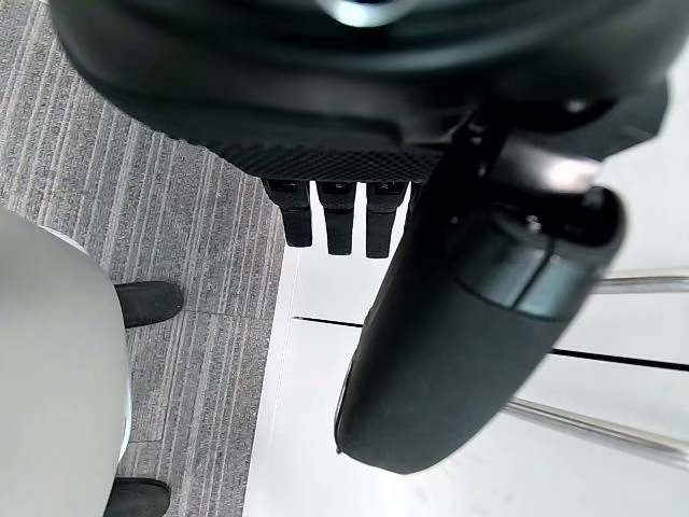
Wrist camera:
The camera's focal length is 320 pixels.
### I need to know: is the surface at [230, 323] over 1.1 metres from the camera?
No

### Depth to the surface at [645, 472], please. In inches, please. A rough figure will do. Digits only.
5

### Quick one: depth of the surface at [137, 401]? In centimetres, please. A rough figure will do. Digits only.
50

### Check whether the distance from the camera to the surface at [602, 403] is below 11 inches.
Yes

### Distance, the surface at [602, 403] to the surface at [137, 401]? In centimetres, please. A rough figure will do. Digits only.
60

